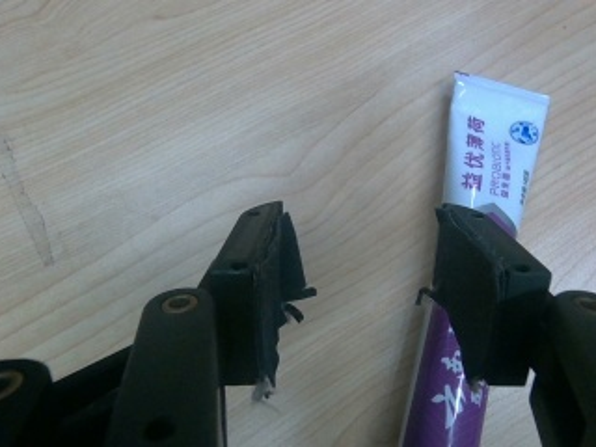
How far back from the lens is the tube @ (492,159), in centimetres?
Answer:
16.8 cm.
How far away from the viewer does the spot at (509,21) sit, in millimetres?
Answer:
196 mm.
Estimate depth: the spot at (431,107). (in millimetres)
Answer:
193 mm.
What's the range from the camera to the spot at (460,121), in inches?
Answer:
6.9 in.
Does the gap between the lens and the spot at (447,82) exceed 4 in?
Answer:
Yes.
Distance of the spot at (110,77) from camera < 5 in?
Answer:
No.
